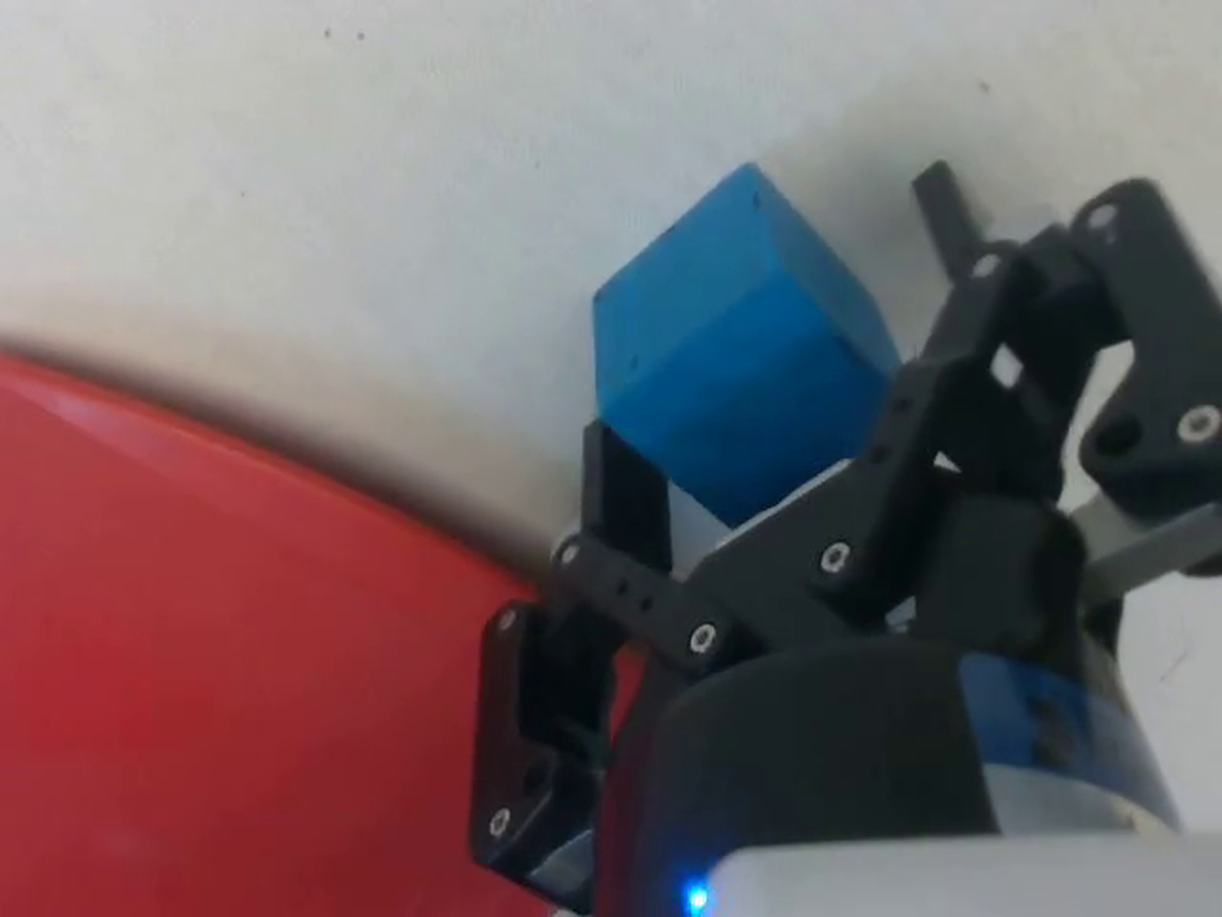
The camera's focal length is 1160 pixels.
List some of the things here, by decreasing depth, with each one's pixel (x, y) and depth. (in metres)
1. red plastic container: [237, 681]; 0.352 m
2. blue cube: [737, 352]; 0.228 m

